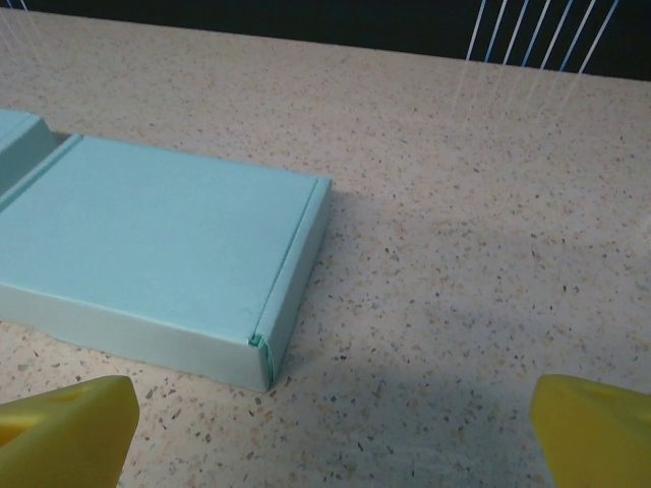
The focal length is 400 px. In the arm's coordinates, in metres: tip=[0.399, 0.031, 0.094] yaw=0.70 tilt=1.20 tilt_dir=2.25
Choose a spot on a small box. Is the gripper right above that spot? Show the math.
Small box: at (166, 258)
Going straight down, the gripper lands at: (322, 481)
Error right in the image ≈ -0.070 m
Error up in the image ≈ 0.076 m
Image right, in the arm's axes = (cos(yaw), sin(yaw)) = (cos(0.70), sin(0.70)) = (0.765, 0.644)
Image up, in the arm's axes = (-sin(yaw), cos(yaw)) = (-0.644, 0.765)
Move = error right × image right + error up × image up = -0.070 × (0.765, 0.644) + 0.076 × (-0.644, 0.765) = (-0.102, 0.013) m
Target = tip + move = (0.399, 0.031) + (-0.102, 0.013) = (0.297, 0.044) m
Distance to move = √((-0.102)² + 0.013²) = 0.103 m
Lined up (within 0.02 m)? 0.103 ≥ 0.02, so no
